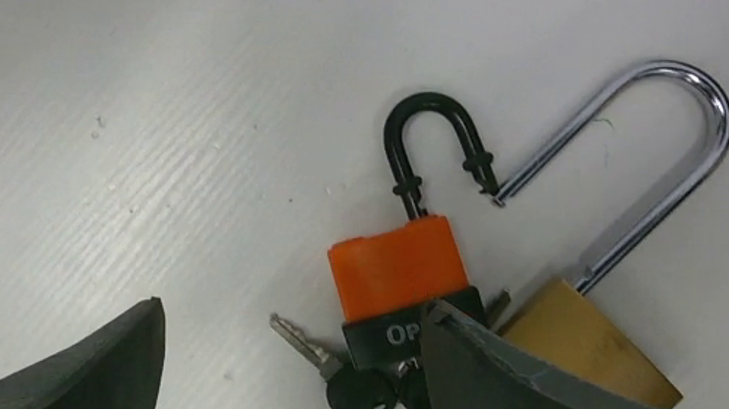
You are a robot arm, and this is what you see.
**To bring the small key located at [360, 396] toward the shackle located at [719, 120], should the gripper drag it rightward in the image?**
Yes

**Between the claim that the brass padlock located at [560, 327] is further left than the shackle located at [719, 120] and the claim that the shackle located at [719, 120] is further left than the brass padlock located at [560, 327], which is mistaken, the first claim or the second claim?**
The second claim

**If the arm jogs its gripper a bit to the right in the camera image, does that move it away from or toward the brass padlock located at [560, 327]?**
Toward

